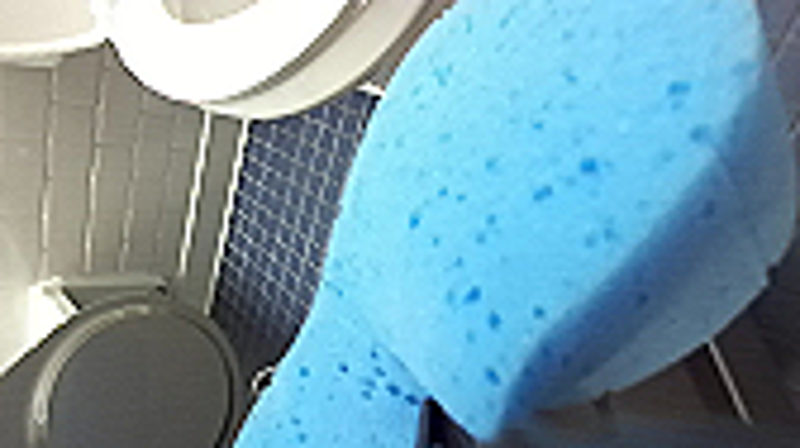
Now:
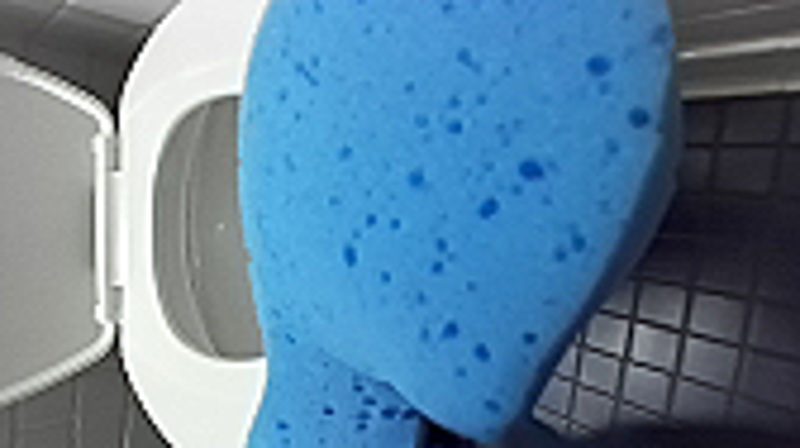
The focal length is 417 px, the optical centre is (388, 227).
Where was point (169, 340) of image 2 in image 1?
[167, 22]
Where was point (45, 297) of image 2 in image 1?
out of view
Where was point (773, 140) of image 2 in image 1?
out of view
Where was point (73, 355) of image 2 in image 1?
[73, 35]
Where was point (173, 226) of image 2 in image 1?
out of view
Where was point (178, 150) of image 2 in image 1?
out of view
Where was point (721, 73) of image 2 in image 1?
out of view
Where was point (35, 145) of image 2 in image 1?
out of view
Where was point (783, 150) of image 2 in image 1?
out of view
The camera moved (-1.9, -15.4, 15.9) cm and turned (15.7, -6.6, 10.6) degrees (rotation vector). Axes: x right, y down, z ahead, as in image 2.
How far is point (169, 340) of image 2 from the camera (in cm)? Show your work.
Same point in image 1: (167, 22)
Lens distortion: small
Without the rotation = (167, 22) rotated by (-15.7, 6.6, -10.6) degrees = (219, 189)
Disparity in y = 189 - 340 = -151 px
Pixels from centre = 189 - 227 = -38 px
Depth = (focal length × move down - pixels from centre × move ahead) / disparity = (417 × (-15.4) - (-38) × 15.9) / (-151) = (-6421.8 - (-604.2)) / (-151) = -5817.6 / (-151) = 38.5 cm
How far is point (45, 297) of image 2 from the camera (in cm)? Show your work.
Same point in image 1: out of view, so can't triangulate
Depth by eye ≈ 43.7 cm
